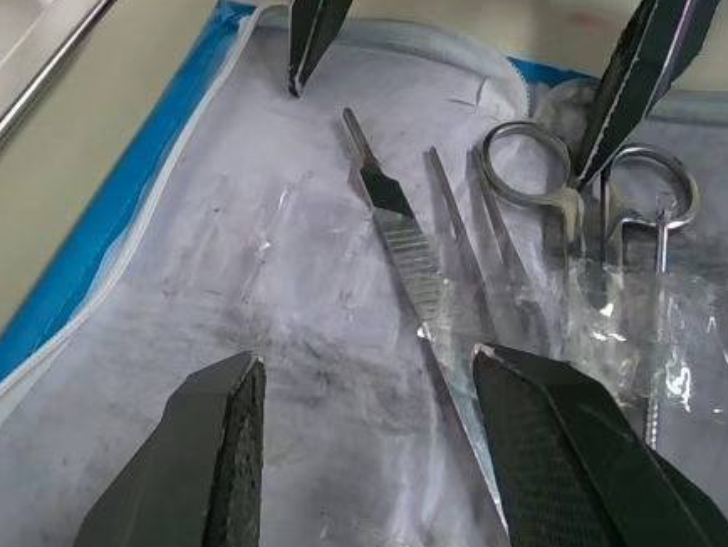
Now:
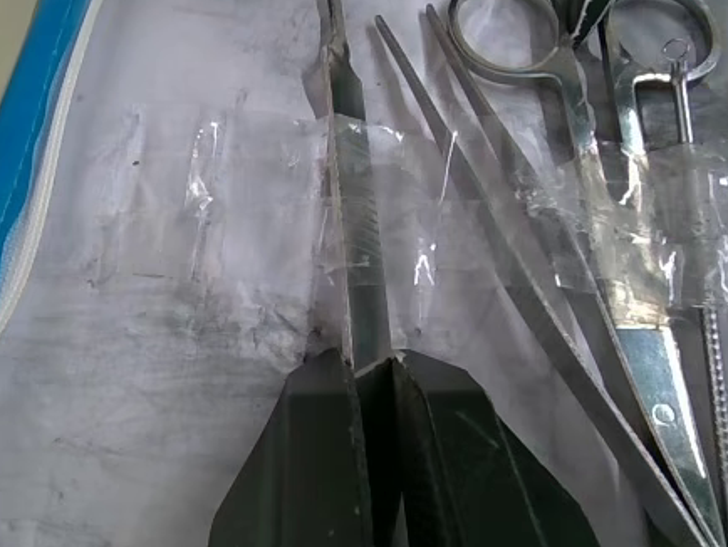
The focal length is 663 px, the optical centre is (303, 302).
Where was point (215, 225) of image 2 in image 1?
[268, 264]
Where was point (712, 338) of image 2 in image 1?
[651, 424]
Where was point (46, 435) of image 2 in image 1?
[106, 398]
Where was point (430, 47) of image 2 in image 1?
[462, 168]
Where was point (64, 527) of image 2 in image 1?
[105, 469]
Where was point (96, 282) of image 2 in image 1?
[169, 293]
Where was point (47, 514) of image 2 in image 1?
[95, 456]
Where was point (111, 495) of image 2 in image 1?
hidden
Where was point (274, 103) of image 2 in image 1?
[332, 188]
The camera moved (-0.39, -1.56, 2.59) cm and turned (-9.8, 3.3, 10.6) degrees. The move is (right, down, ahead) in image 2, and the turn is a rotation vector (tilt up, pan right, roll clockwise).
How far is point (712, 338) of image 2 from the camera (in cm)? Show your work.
Match in image 1: (651, 424)
Lens distortion: small
Without the rotation = (651, 424) rotated by (9.8, -3.3, -10.6) degrees = (607, 248)
Shift in x = 607 - 712 = -105 px
Pixels from centre = 607 - 303 = 304 px
Depth = (focal length * move right - pixels from centre * move ahead) / shift = (663 * (-0.39) - 304 * 2.59) / (-105) = (-258.57 - 787.36) / (-105) = -1045.93 / (-105) = 10.0 cm
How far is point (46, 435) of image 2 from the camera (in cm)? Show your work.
Match in image 1: (106, 398)
Lens distortion: small
Without the rotation = (106, 398) rotated by (9.8, -3.3, -10.6) degrees = (78, 323)
Shift in y = 323 - 435 = -112 px
Pixels from centre = 323 - 302 = 21 px
Depth = (focal length * move down - pixels from centre * move ahead) / shift = (663 * (-1.56) - 21 * 2.59) / (-112) = (-1034.28 - 54.39) / (-112) = -1088.67 / (-112) = 9.7 cm
